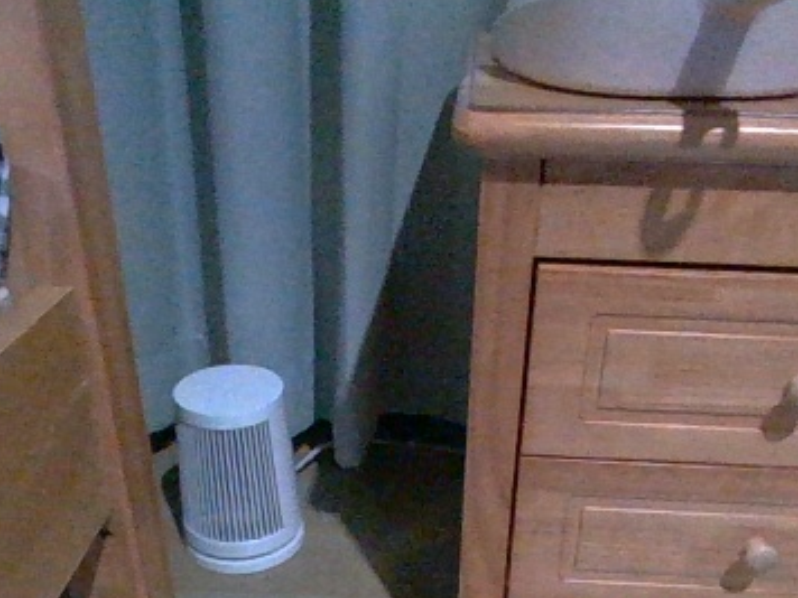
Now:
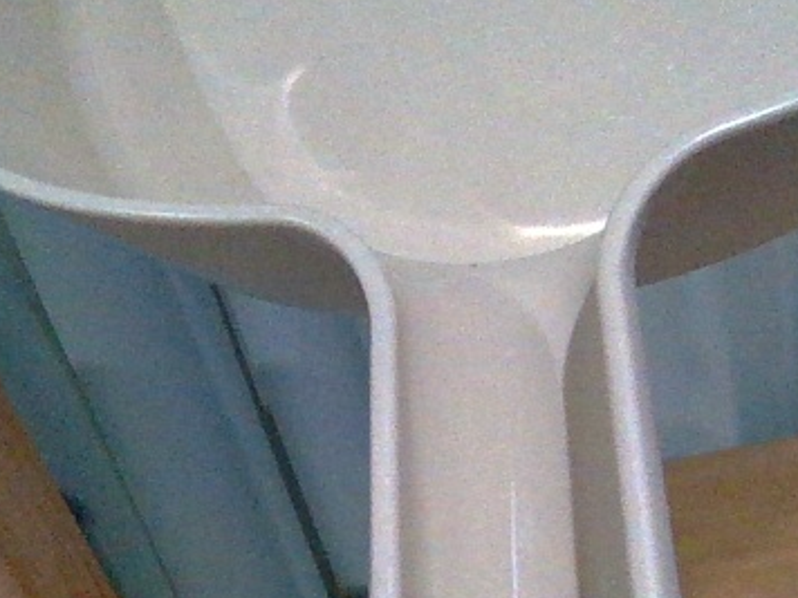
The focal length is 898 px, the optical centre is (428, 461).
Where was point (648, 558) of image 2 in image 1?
moved
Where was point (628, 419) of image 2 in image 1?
moved
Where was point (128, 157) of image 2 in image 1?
out of view
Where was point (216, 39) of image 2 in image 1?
out of view
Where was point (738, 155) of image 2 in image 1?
moved
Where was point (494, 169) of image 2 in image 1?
out of view
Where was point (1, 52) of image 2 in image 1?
out of view
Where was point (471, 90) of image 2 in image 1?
out of view
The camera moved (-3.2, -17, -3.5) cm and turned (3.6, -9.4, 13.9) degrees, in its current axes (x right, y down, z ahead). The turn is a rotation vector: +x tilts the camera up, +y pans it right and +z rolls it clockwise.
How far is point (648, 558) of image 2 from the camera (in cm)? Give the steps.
Match in image 1: it moved, so can't triangulate
Estimated depth: about 8.0 cm
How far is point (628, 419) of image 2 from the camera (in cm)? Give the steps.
Match in image 1: it moved, so can't triangulate
Estimated depth: about 8.6 cm
